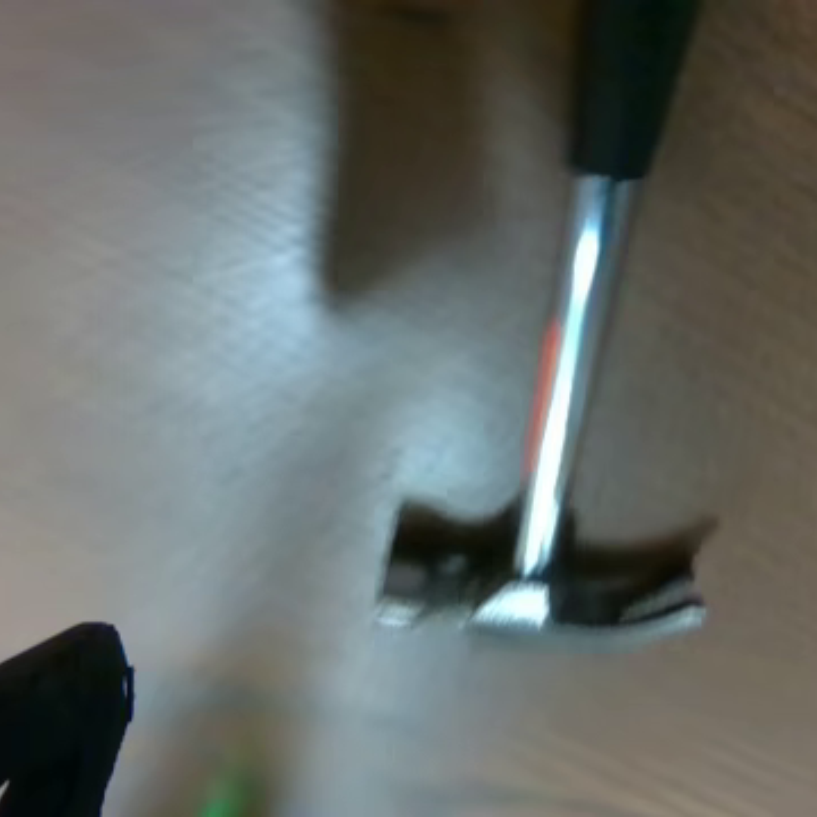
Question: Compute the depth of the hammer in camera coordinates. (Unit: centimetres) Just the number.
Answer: 15.7

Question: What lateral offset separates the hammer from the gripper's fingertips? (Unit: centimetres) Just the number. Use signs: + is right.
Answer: 0.3

